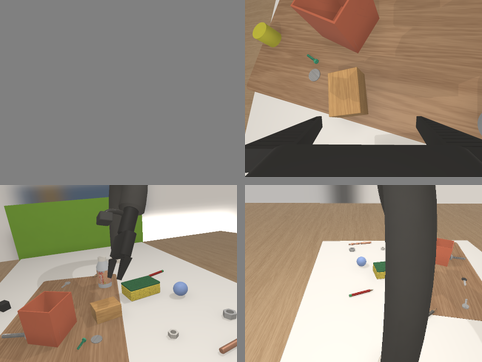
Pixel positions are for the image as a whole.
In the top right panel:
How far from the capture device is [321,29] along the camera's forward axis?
0.832 ft

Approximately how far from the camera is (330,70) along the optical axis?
0.28 metres

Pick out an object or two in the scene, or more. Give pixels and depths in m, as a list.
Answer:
- bolt (314,60): 0.282 m
- bin (346,23): 0.203 m
- cylinder (267,34): 0.310 m
- block (347,93): 0.212 m
- coin (314,74): 0.284 m

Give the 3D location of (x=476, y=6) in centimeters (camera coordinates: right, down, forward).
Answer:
(16.9, -12.3, 21.8)

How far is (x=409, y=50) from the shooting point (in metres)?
0.23

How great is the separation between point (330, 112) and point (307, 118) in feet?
0.27

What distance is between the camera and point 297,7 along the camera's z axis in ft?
0.71

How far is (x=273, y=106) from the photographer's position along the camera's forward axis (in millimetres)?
302

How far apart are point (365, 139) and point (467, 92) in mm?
159

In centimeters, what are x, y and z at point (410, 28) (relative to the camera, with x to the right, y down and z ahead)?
(7.8, -10.0, 24.4)

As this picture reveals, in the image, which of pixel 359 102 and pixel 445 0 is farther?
pixel 445 0

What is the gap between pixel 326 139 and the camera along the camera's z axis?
0.815 feet

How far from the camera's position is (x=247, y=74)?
154.9cm

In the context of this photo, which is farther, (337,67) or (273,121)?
(273,121)

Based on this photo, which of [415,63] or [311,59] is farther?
[311,59]

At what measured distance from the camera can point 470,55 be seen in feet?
0.68

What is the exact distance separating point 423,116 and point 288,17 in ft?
1.21

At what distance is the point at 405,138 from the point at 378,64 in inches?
4.88
